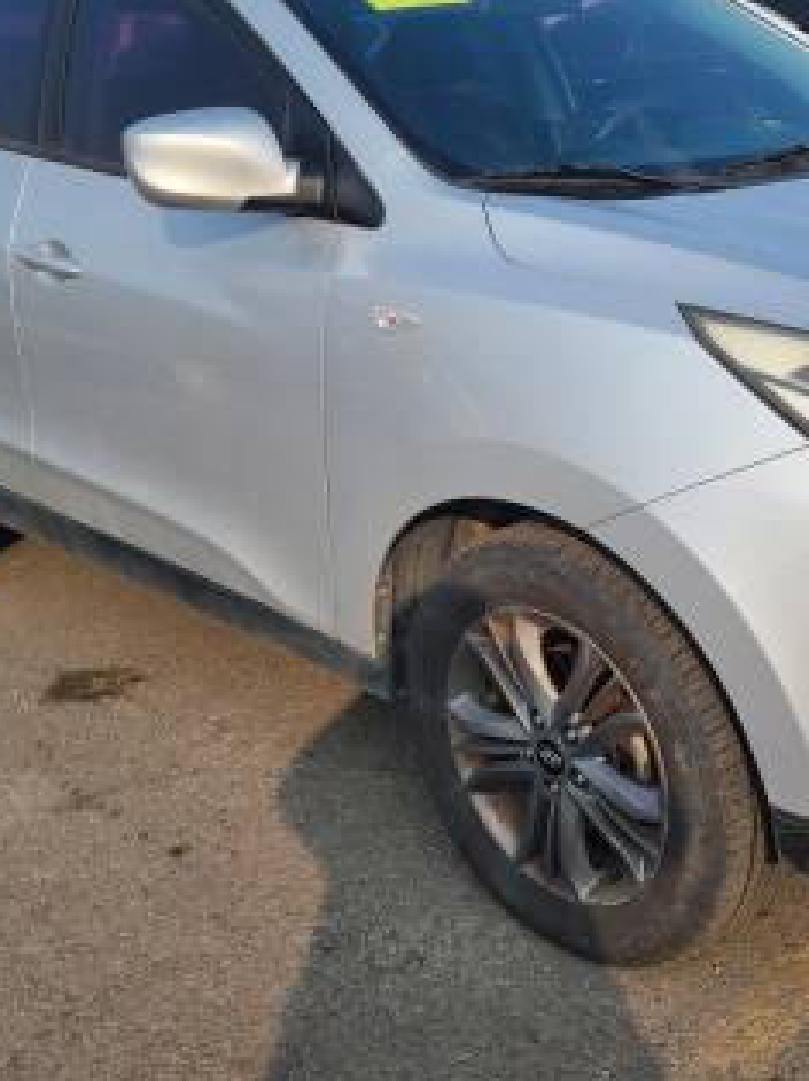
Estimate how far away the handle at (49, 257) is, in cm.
283.9
